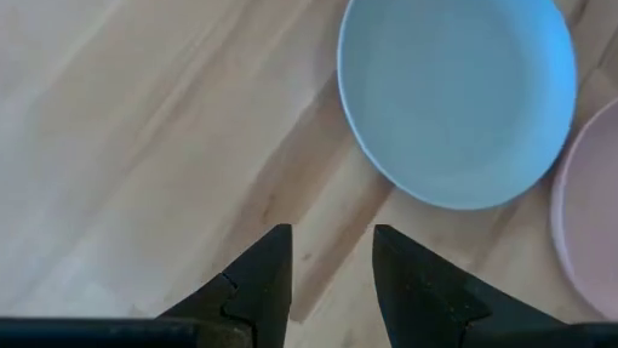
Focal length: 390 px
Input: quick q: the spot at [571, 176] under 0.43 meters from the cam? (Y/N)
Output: Y
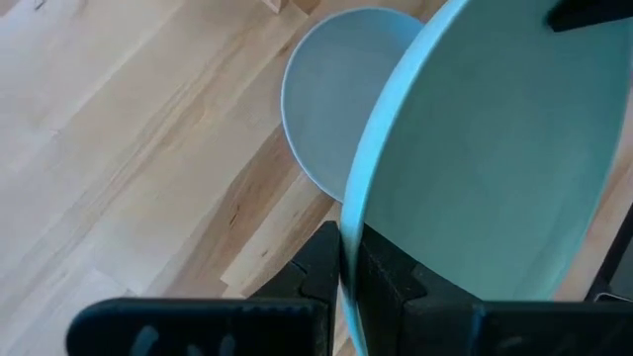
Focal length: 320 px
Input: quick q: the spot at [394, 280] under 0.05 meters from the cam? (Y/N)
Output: N
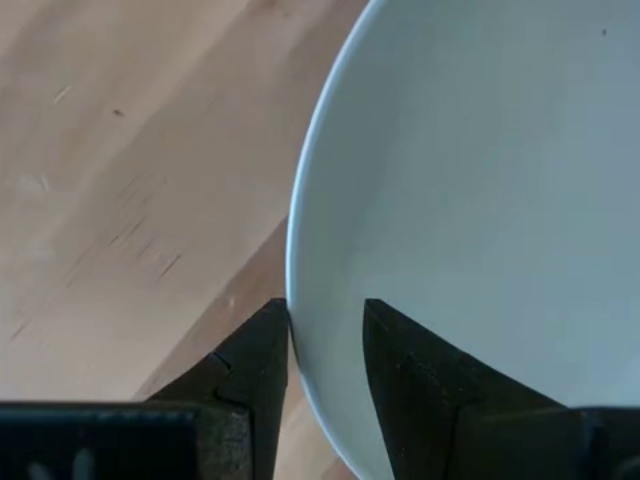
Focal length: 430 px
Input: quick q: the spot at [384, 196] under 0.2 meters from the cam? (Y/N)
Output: Y
